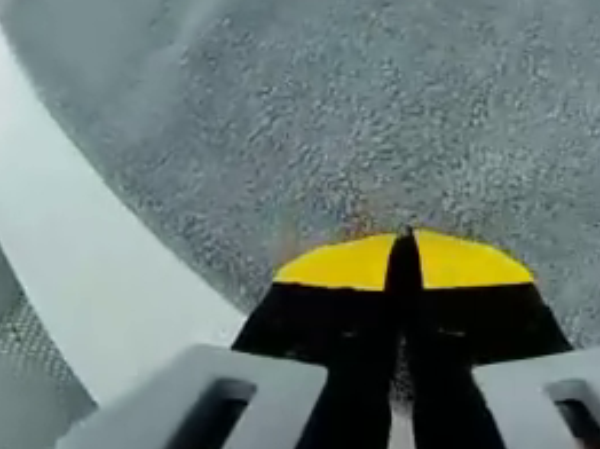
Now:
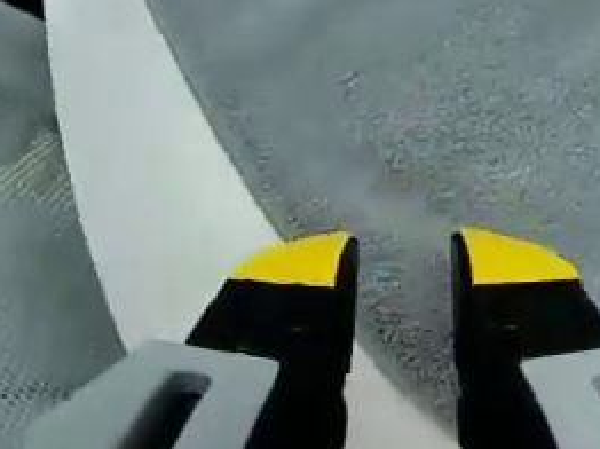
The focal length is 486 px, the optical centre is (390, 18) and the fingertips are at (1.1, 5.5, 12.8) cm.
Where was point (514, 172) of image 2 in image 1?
[485, 167]
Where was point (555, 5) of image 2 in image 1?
out of view
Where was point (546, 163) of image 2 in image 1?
[519, 144]
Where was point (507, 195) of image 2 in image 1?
[485, 195]
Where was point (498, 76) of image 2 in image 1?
[430, 62]
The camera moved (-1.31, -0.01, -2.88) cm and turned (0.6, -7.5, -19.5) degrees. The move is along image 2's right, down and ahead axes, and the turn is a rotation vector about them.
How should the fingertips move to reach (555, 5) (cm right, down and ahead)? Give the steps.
Same point in image 1: out of view, so can't triangulate
Depth by eye: about 18.6 cm
Right of the camera: about 6.6 cm
Down from the camera: about -0.5 cm
Offset = (right, down, depth) - fingertips = (6.6, -0.5, 18.6) - (1.1, 5.5, 12.8) = (5.5, -6.0, 5.8) cm
Between the fingers? no
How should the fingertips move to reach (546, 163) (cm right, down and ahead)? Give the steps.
Same point in image 1: (519, 144)
Lens distortion: too large to triangulate
Depth by eye: about 14.9 cm
Right of the camera: about 5.1 cm
Down from the camera: about 4.8 cm
Offset = (right, down, depth) - fingertips = (5.1, 4.8, 14.9) - (1.1, 5.5, 12.8) = (4.0, -0.7, 2.1) cm
Between the fingers? no
